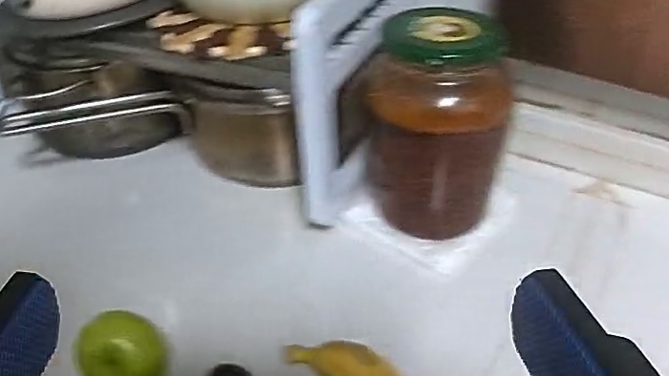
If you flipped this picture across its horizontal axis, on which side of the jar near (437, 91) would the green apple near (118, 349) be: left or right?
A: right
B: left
B: left
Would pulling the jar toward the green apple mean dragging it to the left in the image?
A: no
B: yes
B: yes
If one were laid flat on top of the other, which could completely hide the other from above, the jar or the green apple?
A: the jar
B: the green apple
A: the jar
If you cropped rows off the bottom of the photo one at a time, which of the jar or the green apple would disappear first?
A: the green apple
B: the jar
A: the green apple
